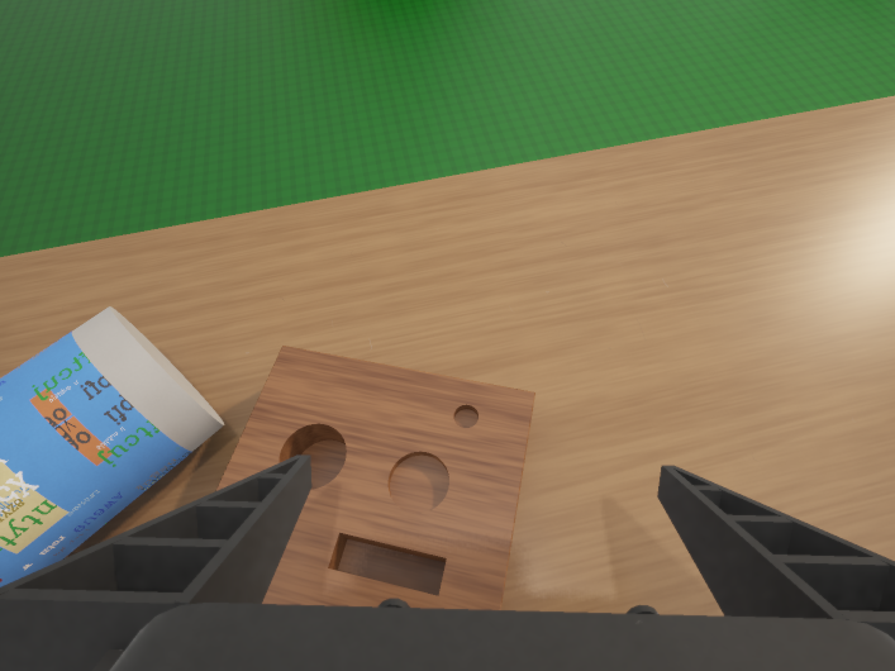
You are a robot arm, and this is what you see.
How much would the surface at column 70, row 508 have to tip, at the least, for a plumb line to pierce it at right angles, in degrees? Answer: 74
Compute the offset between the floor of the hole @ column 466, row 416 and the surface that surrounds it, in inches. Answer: 0.2
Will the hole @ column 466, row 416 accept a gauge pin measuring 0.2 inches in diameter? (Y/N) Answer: Y
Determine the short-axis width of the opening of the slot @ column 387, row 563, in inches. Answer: 0.5
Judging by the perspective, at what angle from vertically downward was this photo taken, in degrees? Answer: 31
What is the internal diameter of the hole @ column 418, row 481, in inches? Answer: 0.9
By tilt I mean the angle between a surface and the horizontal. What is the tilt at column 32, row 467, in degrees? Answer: 40
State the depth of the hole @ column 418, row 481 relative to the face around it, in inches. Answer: 0.2
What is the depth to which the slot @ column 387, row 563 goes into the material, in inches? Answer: 0.5
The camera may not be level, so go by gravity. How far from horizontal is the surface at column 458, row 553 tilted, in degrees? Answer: 0
